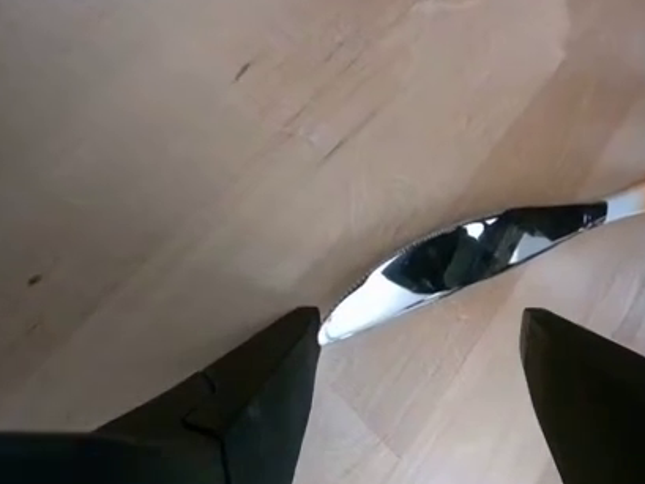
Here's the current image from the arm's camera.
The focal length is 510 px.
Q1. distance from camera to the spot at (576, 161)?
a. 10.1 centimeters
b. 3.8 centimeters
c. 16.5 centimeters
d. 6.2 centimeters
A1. c

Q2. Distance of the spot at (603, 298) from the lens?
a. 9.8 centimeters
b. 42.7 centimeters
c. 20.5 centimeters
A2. c

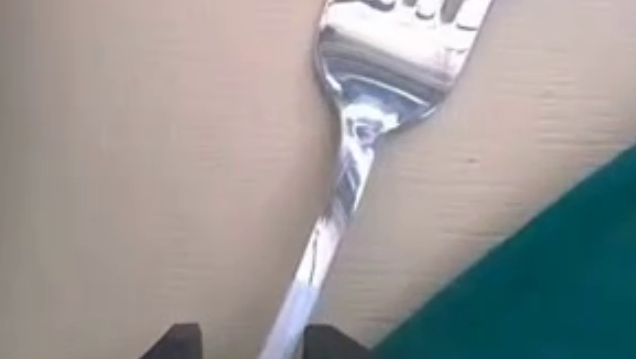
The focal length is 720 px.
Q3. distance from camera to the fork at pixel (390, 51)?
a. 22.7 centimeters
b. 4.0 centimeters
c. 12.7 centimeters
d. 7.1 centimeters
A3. c

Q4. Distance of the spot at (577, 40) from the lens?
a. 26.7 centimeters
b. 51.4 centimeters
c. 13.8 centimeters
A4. c

